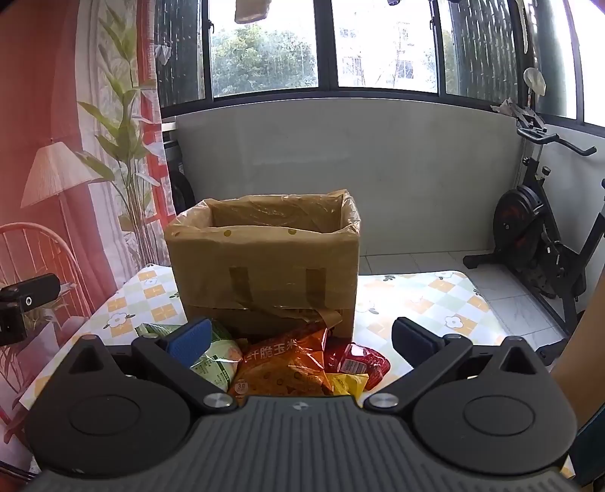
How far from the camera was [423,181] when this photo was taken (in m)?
1.57

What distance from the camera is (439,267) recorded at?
1.62 metres

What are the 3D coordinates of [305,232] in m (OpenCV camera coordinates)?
(0.005, -0.025, 0.369)

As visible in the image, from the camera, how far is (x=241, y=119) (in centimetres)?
145.2

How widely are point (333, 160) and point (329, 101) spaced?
1.124 ft

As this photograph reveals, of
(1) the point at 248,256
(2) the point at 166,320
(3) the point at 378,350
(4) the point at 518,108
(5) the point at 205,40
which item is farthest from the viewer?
(5) the point at 205,40

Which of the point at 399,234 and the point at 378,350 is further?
the point at 399,234

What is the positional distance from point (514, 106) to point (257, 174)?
157.6 centimetres

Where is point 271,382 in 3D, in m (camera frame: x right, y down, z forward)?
(-0.035, 0.152, 0.300)

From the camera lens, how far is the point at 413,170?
1544 mm

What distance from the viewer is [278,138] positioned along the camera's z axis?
149.7 cm

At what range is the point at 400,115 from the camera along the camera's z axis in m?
1.41

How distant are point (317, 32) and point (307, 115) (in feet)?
1.91

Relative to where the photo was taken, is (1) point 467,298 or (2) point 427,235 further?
(2) point 427,235

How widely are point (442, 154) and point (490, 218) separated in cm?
59.9

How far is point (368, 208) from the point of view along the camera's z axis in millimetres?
1669

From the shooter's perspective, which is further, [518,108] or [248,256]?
[518,108]

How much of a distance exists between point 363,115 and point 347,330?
1349mm

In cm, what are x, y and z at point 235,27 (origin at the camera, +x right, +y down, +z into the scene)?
(-40.7, -138.3, 130.6)

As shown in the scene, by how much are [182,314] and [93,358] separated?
1.816 ft

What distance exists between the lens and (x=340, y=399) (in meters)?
0.06

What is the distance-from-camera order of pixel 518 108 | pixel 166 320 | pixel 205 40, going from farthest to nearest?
pixel 205 40 > pixel 518 108 > pixel 166 320

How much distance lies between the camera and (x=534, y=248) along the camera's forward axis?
1154 millimetres
